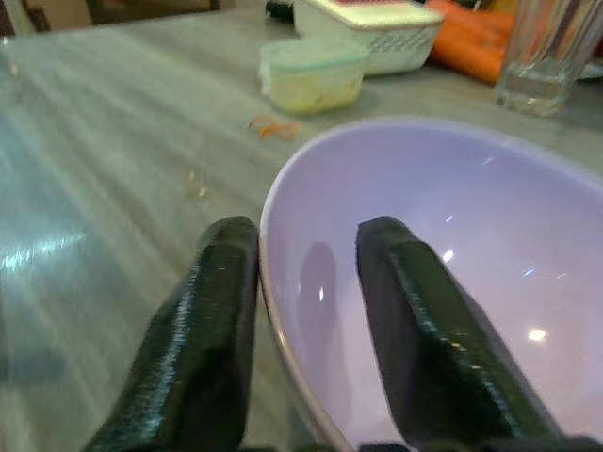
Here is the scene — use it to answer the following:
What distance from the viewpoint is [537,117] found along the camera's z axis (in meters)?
0.31

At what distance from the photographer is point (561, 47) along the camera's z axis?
0.29 metres

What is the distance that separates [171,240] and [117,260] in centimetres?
2.6

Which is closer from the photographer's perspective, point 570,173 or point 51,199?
point 570,173

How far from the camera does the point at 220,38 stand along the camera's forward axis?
0.48m

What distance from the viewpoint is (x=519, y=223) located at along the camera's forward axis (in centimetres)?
15.5

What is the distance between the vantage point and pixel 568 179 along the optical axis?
0.14 meters

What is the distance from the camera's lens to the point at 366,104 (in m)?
0.32

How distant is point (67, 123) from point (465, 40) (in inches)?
14.25

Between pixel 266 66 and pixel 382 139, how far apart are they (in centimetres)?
19.5

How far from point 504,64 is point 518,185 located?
0.734 feet

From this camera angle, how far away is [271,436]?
0.12m

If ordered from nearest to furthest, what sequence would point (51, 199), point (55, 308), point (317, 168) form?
point (317, 168), point (55, 308), point (51, 199)

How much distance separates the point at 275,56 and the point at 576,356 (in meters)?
0.26

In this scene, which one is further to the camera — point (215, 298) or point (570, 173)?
point (570, 173)

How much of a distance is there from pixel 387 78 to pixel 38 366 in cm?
34.7

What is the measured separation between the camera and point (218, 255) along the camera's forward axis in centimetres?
7.5

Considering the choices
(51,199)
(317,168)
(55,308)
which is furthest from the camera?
(51,199)

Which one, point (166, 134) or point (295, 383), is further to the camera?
point (166, 134)

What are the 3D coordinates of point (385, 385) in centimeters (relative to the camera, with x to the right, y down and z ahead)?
(1.7, 3.4, 7.7)

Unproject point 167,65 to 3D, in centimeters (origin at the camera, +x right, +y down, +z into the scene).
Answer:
(-14.1, -16.3, 40.5)

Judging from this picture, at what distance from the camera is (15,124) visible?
29.6cm

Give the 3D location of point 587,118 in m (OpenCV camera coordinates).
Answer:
(0.232, -0.082, 0.310)
